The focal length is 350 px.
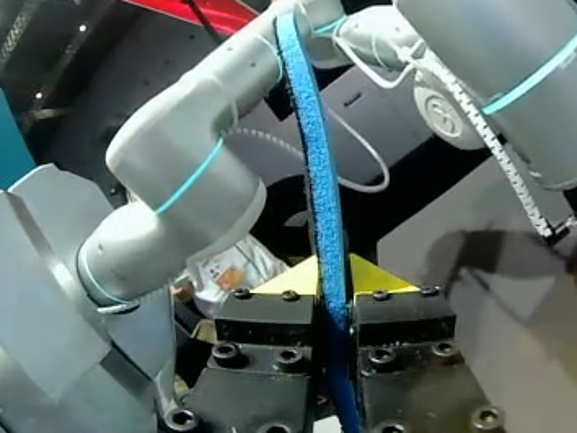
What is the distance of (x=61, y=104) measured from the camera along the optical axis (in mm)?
6076

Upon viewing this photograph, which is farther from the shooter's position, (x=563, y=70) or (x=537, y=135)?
(x=537, y=135)

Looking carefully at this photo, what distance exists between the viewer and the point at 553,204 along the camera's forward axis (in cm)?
52.5

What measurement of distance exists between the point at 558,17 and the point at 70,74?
7480 millimetres

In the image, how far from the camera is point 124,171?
0.35 metres

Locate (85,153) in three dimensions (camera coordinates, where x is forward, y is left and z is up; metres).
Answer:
(6.567, 4.471, 1.085)

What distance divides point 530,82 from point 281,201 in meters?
2.68

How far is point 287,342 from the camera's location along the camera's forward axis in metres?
0.09

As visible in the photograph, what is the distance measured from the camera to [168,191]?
14.20 inches

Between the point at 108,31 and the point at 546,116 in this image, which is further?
the point at 108,31

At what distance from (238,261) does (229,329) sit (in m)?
1.19

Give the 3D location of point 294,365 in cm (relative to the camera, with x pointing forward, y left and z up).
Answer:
(7.8, 0.0, -3.6)

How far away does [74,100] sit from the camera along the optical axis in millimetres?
6237

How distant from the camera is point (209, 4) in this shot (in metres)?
5.93

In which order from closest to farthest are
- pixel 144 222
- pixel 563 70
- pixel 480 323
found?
pixel 563 70, pixel 144 222, pixel 480 323

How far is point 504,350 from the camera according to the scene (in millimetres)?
402

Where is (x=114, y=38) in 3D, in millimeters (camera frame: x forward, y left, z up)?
(5594, 3600, 3261)

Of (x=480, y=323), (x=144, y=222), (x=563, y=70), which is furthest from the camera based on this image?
(x=480, y=323)

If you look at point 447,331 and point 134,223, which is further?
point 134,223

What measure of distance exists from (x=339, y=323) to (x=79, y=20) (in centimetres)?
675.9

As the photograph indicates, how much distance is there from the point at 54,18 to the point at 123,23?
151.9cm

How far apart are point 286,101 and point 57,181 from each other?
2.29 m

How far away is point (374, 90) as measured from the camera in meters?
2.35
